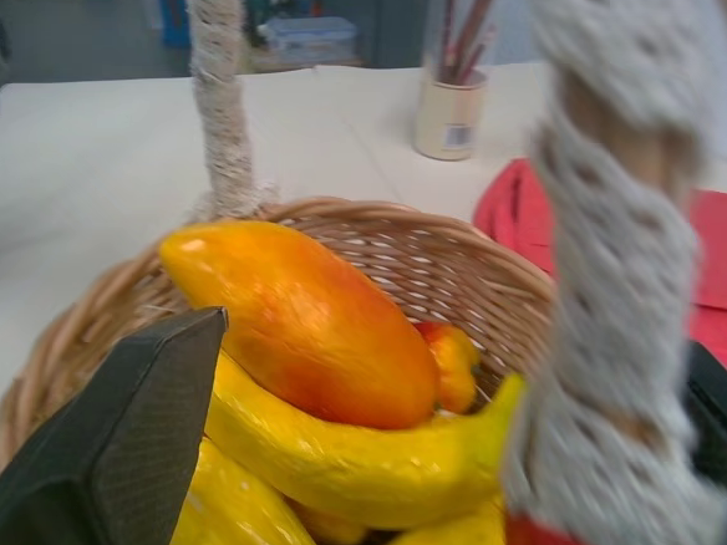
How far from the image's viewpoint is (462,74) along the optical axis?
44.2cm

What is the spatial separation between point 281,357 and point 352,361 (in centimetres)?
2.3

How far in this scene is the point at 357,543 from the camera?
17.1 centimetres

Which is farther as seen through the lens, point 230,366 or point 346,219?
point 346,219

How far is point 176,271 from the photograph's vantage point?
0.529 ft

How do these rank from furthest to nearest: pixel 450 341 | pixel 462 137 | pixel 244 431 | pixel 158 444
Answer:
pixel 462 137 → pixel 450 341 → pixel 244 431 → pixel 158 444

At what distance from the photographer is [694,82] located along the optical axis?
7.7 cm

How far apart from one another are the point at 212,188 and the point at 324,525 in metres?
0.133

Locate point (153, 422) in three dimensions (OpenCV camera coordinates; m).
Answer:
(-0.030, 0.021, 0.069)

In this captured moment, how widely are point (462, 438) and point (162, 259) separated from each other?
11.9 cm

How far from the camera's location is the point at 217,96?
0.566ft

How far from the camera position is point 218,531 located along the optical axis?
145mm

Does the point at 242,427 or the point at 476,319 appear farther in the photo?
the point at 476,319

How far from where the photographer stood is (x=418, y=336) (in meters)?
0.194

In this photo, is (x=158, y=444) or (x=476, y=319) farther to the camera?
(x=476, y=319)

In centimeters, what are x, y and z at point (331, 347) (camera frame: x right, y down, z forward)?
(-1.0, 2.4, 15.9)

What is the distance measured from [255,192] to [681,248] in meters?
0.164

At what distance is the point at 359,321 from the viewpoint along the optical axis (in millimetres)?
168

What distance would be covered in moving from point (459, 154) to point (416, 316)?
279 mm

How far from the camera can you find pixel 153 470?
0.069 meters

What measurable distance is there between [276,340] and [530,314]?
12.0 centimetres

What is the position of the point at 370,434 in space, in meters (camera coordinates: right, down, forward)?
(0.002, 0.053, 0.159)

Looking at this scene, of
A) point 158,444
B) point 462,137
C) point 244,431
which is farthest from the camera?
point 462,137
